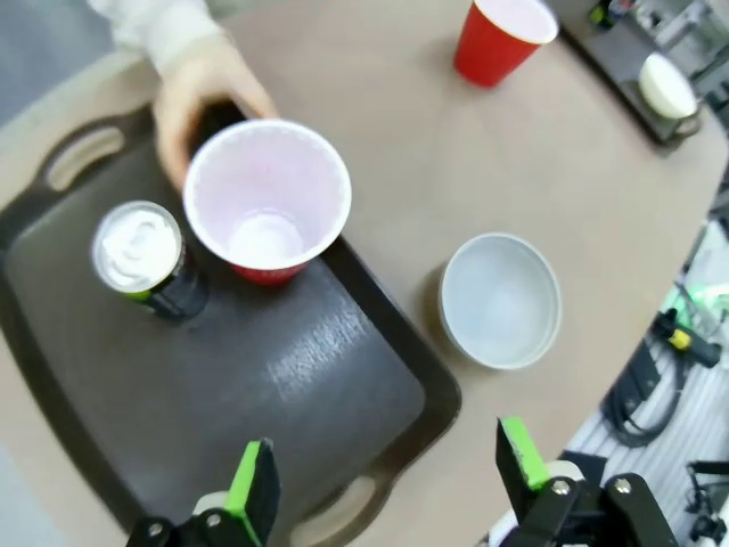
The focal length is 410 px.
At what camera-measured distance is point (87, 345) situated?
27.8cm

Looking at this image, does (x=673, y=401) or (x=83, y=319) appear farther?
(x=673, y=401)

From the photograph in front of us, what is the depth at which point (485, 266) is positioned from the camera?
344 mm

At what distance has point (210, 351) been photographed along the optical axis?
29.9cm

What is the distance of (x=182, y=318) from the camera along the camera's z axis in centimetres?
28.9

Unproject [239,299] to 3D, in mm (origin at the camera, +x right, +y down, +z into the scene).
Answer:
(-90, 13, 312)

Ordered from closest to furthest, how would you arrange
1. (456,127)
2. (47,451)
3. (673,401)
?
(47,451)
(456,127)
(673,401)

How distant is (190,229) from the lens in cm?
31.4

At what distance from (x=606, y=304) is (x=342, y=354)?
0.29m

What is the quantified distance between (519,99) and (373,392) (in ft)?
1.15

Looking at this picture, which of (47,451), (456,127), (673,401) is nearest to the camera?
(47,451)

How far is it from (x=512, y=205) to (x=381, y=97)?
0.17 metres

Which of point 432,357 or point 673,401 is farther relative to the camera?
point 673,401

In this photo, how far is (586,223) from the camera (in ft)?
1.30

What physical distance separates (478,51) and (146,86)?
1.051 ft

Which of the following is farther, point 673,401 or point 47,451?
point 673,401

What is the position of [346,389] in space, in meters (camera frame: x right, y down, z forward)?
(-0.007, 0.084, 0.318)

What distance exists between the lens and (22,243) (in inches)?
10.83

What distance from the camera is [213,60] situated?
0.850ft

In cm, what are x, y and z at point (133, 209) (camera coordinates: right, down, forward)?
(-11.9, -3.9, 19.7)

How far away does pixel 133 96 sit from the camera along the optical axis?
1.058 feet

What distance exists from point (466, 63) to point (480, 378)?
12.25 inches

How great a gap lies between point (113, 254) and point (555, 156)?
0.42 metres
